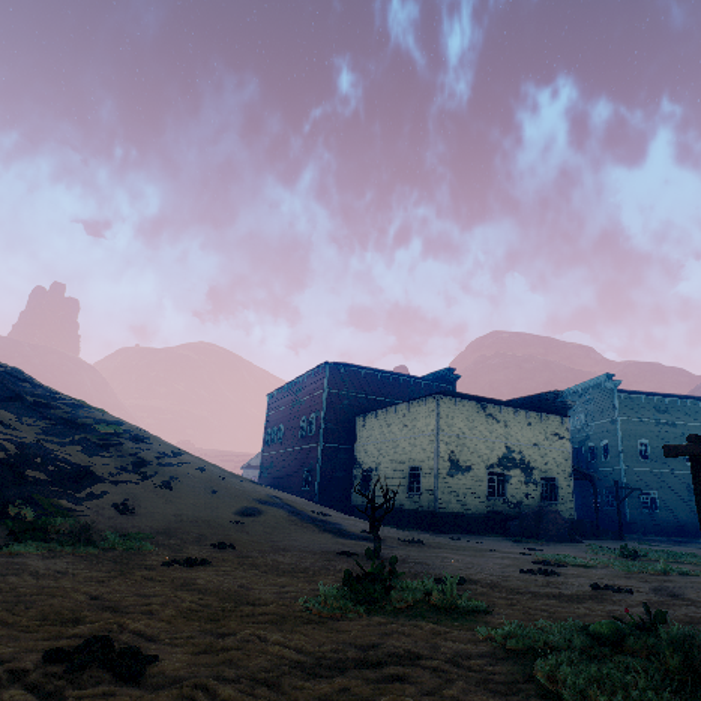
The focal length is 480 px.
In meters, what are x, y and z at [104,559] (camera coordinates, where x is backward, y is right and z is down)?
(-9.00, -4.52, 3.88)

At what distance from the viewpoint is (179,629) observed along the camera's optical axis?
484cm

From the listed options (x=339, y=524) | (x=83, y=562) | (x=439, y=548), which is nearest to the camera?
(x=83, y=562)

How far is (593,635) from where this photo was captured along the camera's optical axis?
5.08 metres

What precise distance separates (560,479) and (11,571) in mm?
28068

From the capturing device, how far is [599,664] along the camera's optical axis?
14.2 feet

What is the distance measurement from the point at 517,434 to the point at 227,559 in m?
21.9

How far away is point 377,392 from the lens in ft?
124

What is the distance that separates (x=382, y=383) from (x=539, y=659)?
3400cm

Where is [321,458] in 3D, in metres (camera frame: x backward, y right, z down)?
(-34.61, -1.98, 7.88)

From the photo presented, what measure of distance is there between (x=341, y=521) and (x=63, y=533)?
31.8 feet

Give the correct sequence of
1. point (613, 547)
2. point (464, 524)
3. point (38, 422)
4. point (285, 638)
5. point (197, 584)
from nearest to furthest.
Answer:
point (285, 638) → point (197, 584) → point (38, 422) → point (613, 547) → point (464, 524)

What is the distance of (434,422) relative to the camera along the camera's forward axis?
2596cm

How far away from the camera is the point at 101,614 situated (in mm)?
5151

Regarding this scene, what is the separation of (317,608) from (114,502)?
11006 mm

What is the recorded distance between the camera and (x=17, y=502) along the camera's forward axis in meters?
11.8

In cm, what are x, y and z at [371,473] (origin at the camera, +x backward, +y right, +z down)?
(-3139, 144, 815)

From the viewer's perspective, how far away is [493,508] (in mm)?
25987

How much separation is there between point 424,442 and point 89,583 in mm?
21333

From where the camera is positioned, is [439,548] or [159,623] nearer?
[159,623]

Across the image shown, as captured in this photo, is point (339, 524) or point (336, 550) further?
point (339, 524)

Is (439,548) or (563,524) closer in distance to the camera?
(439,548)

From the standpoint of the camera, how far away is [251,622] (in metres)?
5.26
